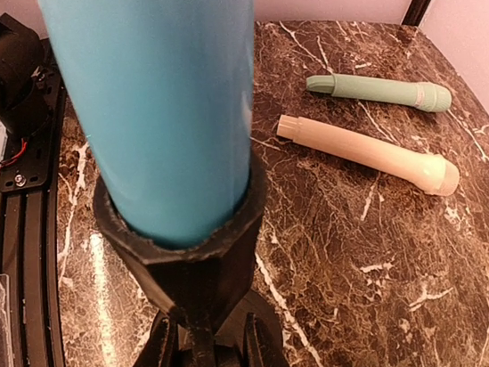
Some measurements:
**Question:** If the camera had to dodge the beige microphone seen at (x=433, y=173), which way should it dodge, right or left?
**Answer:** left

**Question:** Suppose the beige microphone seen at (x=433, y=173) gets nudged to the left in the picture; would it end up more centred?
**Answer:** yes

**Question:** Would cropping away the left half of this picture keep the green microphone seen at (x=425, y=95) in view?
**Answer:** yes

